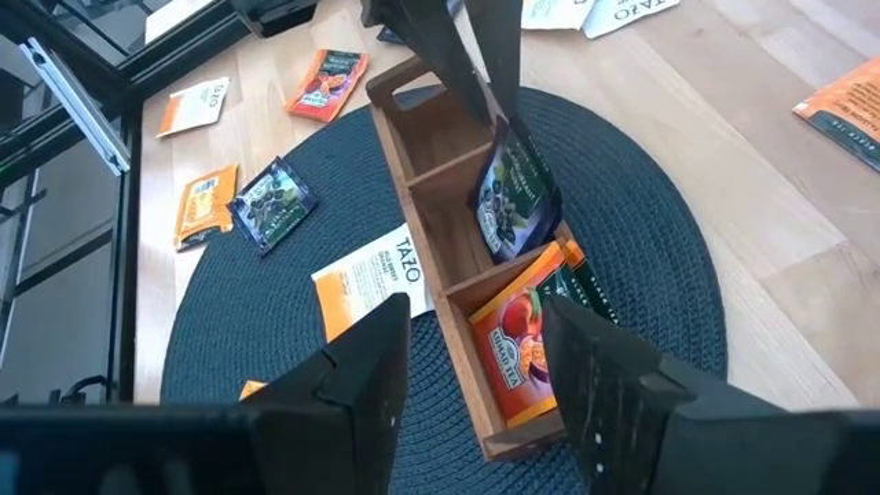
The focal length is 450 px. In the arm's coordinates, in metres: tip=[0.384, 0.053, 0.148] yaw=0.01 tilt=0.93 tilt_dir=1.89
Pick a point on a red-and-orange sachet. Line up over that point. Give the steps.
Red-and-orange sachet: pixel (523, 341)
Where the gripper would land: (569, 416)
Offset right in the image: about -0.014 m
Offset up in the image: about 0.031 m
Image right, in the arm's axes = (cos(yaw), sin(yaw)) = (cos(0.01), sin(0.01)) = (1.000, 0.010)
Image up, in the arm's axes = (-sin(yaw), cos(yaw)) = (-0.010, 1.000)
Move = offset right * image right + offset up * image up = -0.014 * (1.000, 0.010) + 0.031 * (-0.010, 1.000) = (-0.014, 0.031) m
Goal = tip + move = (0.384, 0.053) + (-0.014, 0.031) = (0.370, 0.084) m
Length of the move = sqrt((-0.014)^2 + 0.031^2) = 0.034 m
Already lined up (within 0.02 m)? 0.034 >= 0.02, so no
